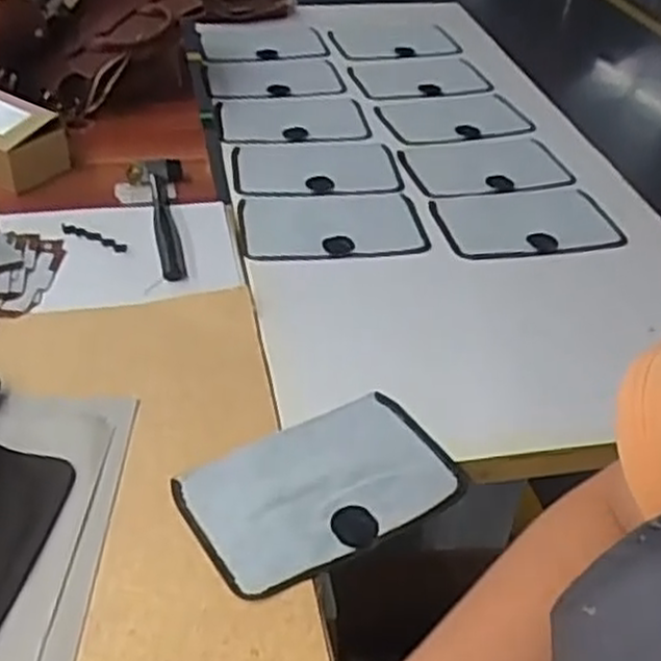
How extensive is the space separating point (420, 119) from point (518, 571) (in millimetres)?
941

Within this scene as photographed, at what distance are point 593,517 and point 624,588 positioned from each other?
117 mm

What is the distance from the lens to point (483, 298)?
96.0 cm

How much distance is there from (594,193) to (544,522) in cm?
78.4

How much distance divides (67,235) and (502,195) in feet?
1.769

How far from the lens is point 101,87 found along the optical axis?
112.9cm

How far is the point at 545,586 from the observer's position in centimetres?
35.0

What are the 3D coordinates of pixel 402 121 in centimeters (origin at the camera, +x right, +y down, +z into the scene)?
(10.6, -30.9, 120.3)

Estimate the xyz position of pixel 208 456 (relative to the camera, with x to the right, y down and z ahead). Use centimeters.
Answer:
(-10.6, 11.0, 71.0)

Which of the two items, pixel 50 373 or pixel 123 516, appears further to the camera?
pixel 50 373

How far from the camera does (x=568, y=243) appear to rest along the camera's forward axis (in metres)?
0.968

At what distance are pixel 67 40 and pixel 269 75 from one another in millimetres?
316

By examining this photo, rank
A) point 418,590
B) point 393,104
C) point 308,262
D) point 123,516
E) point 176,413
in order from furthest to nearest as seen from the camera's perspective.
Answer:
point 393,104 → point 418,590 → point 308,262 → point 176,413 → point 123,516

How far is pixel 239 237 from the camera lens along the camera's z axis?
0.969 metres

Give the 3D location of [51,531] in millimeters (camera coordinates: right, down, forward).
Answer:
(-220, 158, 639)

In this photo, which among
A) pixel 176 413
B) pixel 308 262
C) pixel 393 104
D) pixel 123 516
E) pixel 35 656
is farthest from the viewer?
pixel 393 104

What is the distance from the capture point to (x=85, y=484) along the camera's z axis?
67.1cm

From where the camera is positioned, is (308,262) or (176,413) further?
(308,262)

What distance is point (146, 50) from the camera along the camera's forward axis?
1.119 metres

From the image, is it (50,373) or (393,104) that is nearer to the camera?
(50,373)

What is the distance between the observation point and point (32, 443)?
0.690 m

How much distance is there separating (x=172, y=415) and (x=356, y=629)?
1.783 ft

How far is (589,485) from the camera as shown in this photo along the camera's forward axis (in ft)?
1.263
